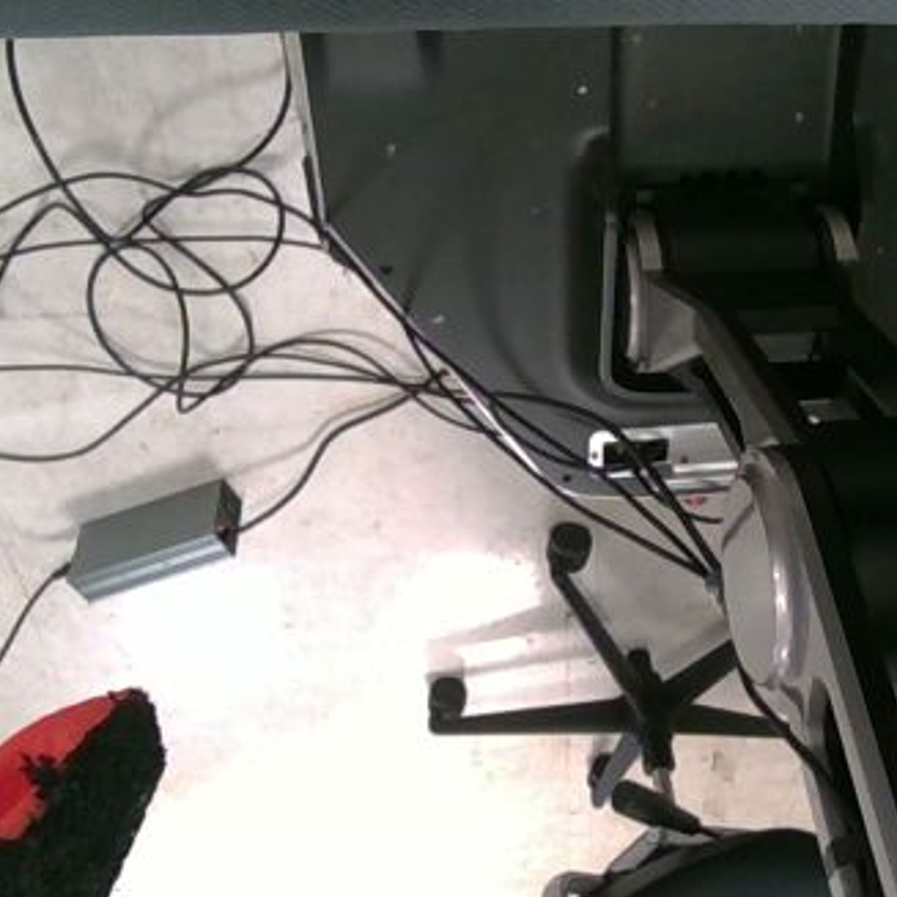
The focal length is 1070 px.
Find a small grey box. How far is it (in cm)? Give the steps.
Location: (160, 539)
Endpoints: (70, 567), (240, 512)
Size in pixels = √((240 - 70)² + (567 - 512)²) = 179 px
Real size ≈ 22.0 cm
Distance from the camera = focal length · real size / size in pixels = 1070 · 22.0 / 179 = 131.5 cm
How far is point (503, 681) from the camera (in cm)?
168.6
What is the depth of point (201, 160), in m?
1.051
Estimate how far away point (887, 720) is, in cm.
38.9
